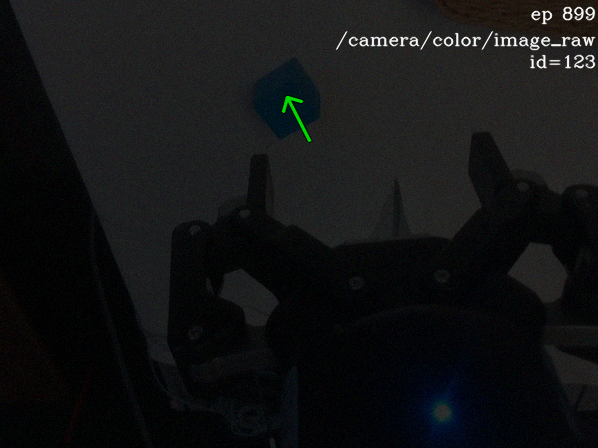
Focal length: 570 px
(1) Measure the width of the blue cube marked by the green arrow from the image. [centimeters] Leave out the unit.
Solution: 6.5
